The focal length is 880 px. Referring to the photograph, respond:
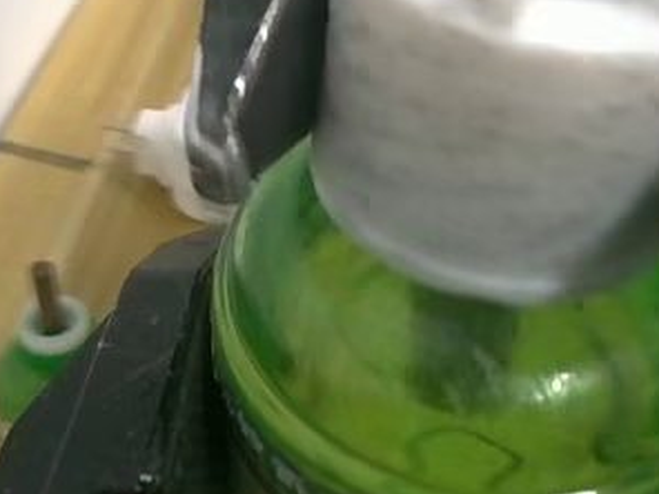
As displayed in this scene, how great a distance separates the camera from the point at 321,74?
63 millimetres

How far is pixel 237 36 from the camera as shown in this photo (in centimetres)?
5.9

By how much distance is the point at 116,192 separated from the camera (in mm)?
414

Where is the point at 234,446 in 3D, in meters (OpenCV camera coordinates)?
(-0.008, 0.016, 0.074)

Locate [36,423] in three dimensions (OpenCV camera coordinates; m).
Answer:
(-0.021, 0.013, 0.066)

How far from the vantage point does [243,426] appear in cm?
6.9

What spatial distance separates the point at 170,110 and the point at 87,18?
5.98 inches

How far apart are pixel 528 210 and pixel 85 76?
0.454 m

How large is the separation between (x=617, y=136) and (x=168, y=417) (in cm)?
3.6

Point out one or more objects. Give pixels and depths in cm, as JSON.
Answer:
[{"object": "green liquid bottle", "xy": [459, 475], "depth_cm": 6.0}]

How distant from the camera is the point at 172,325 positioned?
0.071 meters

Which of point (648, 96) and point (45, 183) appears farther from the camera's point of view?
point (45, 183)

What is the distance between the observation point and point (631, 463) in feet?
0.204

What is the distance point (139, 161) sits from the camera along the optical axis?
40.9 centimetres

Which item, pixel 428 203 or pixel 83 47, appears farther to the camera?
pixel 83 47

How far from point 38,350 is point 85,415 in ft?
0.722

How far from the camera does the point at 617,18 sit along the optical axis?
4.8cm
